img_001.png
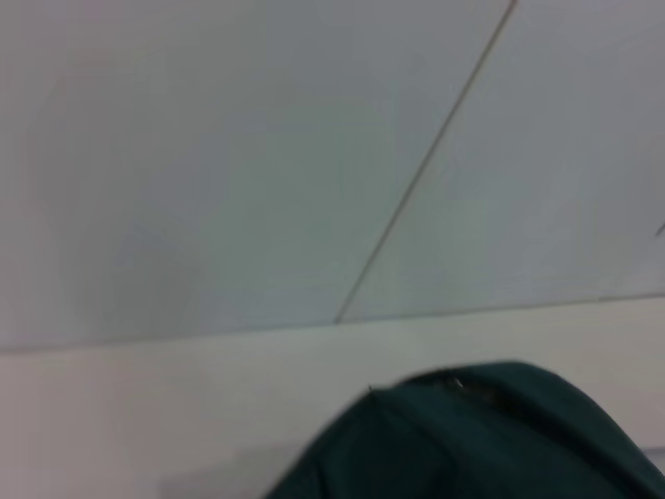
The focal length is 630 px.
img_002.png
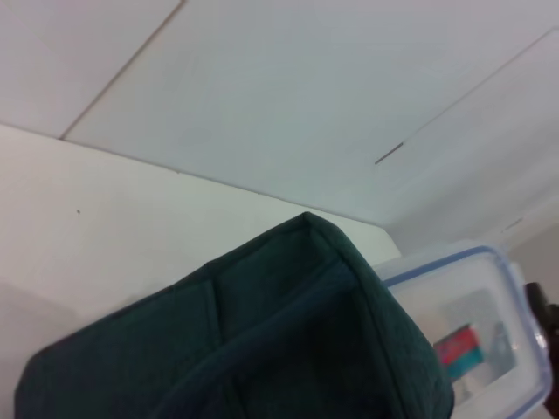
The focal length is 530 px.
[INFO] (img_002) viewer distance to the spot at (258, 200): 24.0 inches.
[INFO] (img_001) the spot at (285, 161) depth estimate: 15.6 inches.
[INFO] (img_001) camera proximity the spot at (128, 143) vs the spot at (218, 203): The spot at (128, 143).
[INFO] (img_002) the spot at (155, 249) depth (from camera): 16.7 inches.
